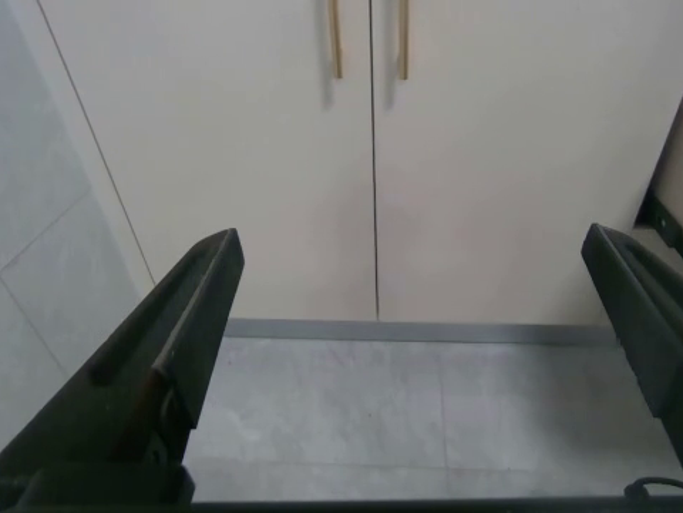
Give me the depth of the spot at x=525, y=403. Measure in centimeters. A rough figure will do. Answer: The depth is 83 cm.
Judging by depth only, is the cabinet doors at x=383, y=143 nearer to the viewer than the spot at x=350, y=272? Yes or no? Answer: Yes
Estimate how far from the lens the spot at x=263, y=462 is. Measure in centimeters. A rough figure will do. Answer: It's 78 cm away.
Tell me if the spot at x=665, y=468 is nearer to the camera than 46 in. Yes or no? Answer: Yes
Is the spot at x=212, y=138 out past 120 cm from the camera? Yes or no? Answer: No
